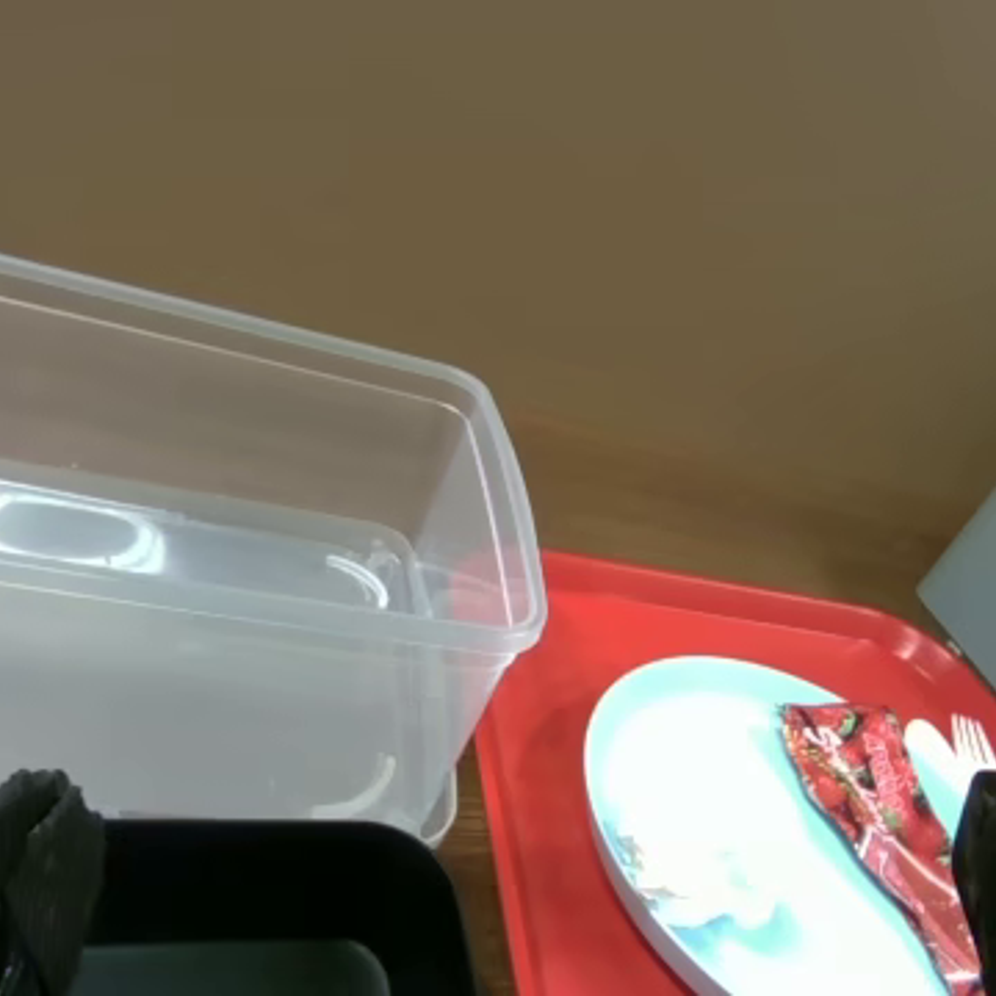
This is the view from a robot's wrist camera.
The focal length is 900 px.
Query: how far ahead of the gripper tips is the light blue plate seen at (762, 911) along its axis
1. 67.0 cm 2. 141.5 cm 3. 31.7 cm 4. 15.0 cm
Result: 4.
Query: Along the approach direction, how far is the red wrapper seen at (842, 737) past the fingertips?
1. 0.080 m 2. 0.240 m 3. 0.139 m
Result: 2.
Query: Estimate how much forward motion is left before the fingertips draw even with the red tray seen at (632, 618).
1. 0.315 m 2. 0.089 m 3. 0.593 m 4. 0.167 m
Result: 1.
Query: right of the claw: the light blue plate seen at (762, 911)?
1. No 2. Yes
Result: 2.
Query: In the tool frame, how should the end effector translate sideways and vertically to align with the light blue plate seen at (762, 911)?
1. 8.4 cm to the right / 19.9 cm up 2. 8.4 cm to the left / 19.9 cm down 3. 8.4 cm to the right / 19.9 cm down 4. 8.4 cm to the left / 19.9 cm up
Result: 3.
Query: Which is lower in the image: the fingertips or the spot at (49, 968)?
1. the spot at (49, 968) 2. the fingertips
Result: 1.
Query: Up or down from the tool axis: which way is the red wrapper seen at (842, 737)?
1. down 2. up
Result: 1.
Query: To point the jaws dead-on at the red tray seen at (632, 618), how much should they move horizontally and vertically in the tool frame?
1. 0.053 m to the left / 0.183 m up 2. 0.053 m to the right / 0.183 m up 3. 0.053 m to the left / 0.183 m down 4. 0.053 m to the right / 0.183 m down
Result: 4.
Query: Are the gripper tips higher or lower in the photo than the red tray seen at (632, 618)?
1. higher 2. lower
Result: 2.
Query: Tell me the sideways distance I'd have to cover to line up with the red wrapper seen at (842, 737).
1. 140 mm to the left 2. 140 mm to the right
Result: 2.
